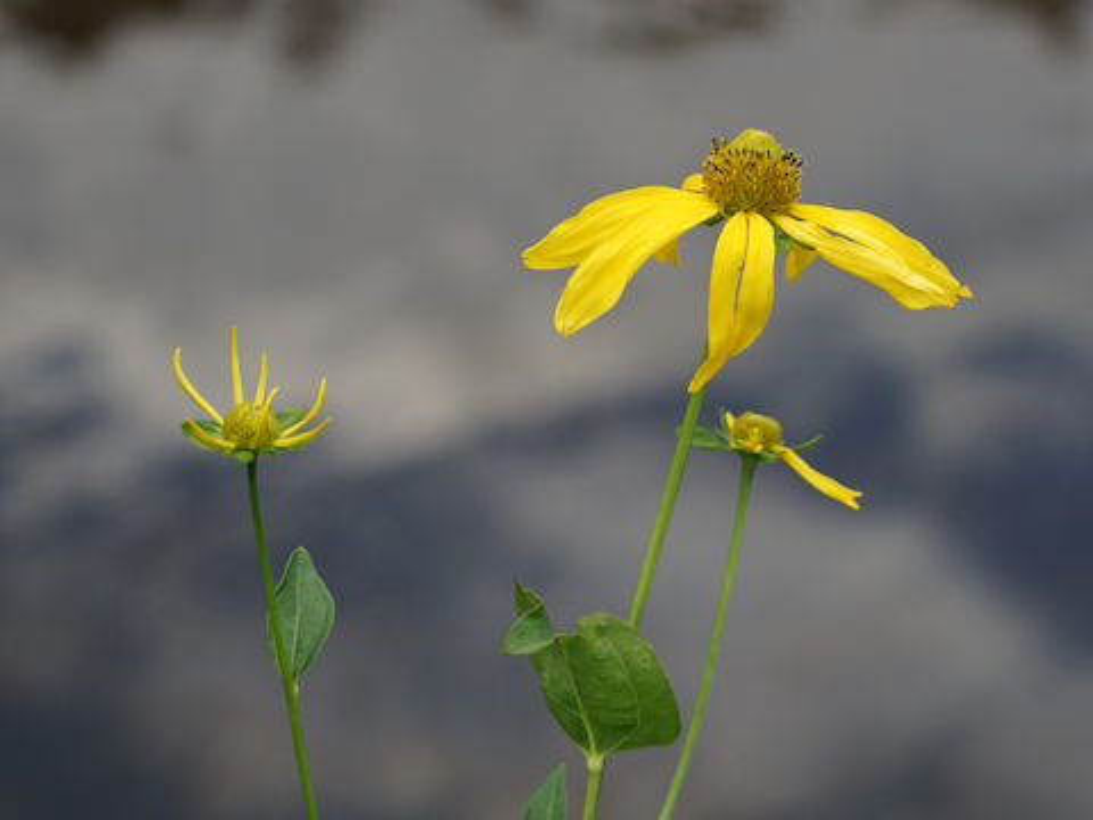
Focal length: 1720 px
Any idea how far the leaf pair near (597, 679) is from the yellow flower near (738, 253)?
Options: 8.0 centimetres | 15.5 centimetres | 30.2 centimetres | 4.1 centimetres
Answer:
8.0 centimetres
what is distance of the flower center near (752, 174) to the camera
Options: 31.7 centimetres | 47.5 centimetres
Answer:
31.7 centimetres
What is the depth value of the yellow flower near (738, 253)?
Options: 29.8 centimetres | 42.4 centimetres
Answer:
29.8 centimetres
